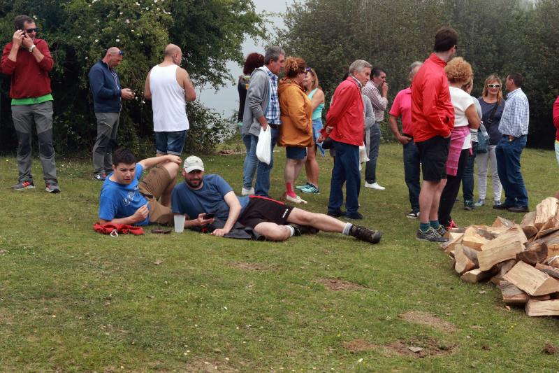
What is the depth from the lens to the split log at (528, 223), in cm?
741.8
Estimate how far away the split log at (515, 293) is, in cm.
611.3
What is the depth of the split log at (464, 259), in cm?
701.2
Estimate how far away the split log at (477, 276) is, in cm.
677.7
